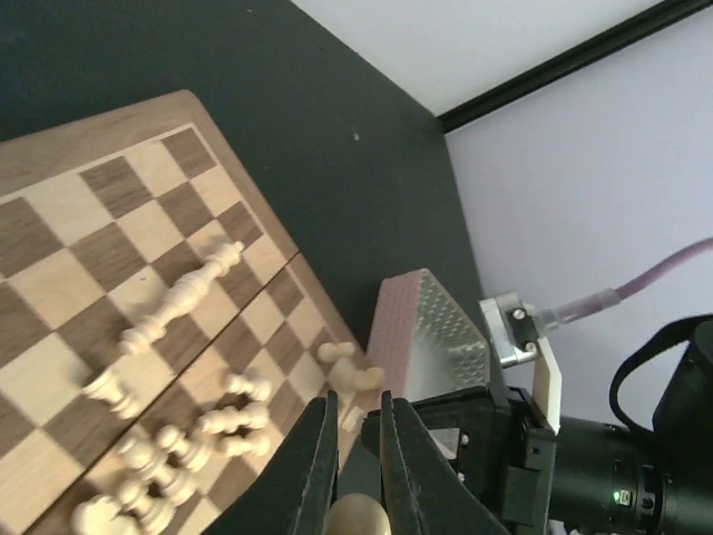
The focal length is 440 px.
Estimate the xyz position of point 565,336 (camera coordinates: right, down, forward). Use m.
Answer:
(0.341, 0.108, 0.716)

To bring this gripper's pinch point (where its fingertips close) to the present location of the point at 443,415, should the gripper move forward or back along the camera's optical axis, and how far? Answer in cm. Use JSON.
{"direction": "forward", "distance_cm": 14.6}

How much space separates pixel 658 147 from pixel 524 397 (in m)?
0.592

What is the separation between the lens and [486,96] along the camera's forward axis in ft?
2.645

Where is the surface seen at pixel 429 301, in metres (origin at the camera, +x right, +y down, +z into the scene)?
(0.084, 0.037, 0.519)

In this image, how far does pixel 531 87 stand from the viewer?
764 mm

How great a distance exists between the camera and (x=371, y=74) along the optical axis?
0.632 metres

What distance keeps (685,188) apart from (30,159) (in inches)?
30.35

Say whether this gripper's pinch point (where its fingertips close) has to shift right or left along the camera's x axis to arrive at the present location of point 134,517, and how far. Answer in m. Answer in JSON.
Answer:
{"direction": "left", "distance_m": 0.105}

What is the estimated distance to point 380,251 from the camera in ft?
1.671

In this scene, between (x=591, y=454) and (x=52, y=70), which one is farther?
(x=52, y=70)

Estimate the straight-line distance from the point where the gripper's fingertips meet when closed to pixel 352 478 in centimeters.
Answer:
30.5

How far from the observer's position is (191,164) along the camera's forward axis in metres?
0.292

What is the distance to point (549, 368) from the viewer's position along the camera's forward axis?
23.5 centimetres

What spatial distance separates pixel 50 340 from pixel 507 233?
721 mm

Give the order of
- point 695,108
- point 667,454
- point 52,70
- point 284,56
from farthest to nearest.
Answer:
1. point 695,108
2. point 284,56
3. point 52,70
4. point 667,454

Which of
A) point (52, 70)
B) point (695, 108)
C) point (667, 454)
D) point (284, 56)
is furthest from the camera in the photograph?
point (695, 108)

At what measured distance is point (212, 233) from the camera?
290 millimetres

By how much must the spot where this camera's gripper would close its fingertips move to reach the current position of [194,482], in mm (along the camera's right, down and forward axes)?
(-84, 75, 126)

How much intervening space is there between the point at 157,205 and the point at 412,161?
46.8 cm

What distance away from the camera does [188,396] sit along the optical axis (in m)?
0.246

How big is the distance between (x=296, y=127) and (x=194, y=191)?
18.5 cm

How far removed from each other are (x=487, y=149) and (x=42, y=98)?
722 millimetres

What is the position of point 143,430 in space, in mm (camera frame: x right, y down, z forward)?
(-110, 82, 221)

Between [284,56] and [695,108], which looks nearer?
[284,56]

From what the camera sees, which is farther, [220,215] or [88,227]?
[220,215]

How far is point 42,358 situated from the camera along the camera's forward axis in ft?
0.641
